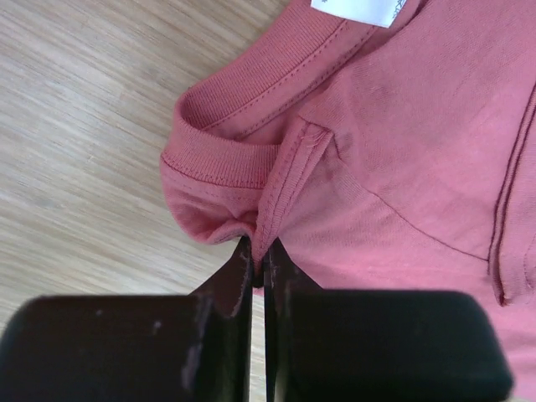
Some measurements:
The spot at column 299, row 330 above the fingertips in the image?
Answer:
No
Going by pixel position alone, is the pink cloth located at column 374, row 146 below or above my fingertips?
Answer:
Above
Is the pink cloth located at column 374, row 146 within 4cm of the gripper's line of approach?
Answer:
No
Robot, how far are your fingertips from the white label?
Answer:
About 10.0cm
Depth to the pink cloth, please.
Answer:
About 13.8cm
